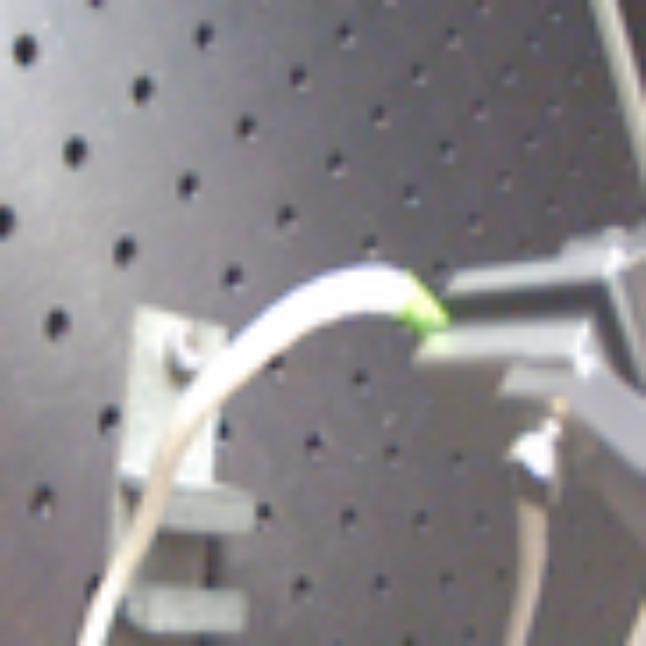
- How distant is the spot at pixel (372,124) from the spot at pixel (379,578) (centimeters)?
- 12.2cm
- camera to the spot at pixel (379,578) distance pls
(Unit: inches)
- 10.4in
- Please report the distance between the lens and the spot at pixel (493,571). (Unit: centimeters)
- 30.0cm
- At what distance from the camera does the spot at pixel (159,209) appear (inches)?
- 8.1in
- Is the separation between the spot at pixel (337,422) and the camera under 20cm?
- no
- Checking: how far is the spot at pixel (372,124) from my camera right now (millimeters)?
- 258mm
